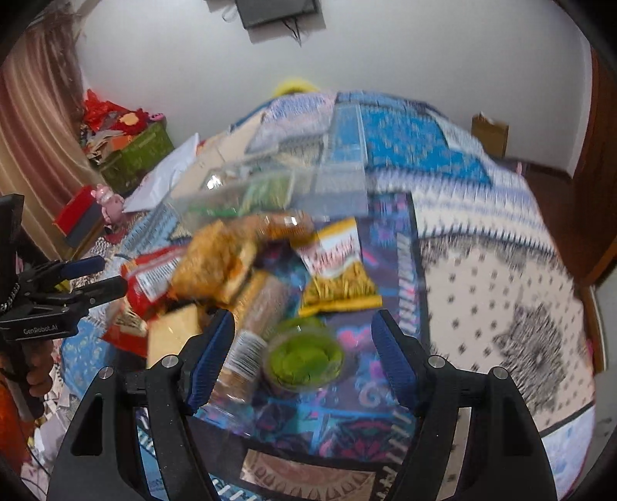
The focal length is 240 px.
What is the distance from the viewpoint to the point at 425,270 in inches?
7.63

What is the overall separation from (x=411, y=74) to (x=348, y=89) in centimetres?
37.1

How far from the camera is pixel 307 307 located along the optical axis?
19.0 centimetres

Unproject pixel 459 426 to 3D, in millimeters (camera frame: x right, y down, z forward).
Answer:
(103, 112, 100)

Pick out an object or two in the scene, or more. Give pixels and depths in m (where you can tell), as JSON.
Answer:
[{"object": "long wrapped biscuit roll", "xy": [254, 332], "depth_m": 0.156}, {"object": "cardboard box", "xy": [489, 131]}, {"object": "yellow packet", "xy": [339, 278], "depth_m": 0.198}, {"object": "green round snack", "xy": [304, 358], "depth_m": 0.140}]

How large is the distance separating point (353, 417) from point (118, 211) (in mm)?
1170

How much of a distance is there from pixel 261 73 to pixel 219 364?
1.479 metres

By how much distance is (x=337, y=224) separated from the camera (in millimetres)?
227

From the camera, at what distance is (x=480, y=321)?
14.0 cm

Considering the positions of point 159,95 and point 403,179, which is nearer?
point 403,179

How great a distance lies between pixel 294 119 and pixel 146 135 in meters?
1.401

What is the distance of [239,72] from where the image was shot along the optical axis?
1.059 meters

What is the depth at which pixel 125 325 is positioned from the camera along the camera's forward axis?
18.7 centimetres

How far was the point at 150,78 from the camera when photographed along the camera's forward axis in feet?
3.473

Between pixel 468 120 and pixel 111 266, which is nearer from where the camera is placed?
pixel 111 266

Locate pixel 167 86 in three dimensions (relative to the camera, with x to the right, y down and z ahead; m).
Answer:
(-0.909, -1.150, 1.125)

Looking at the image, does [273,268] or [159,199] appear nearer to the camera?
[273,268]

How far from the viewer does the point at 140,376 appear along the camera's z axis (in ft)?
0.201
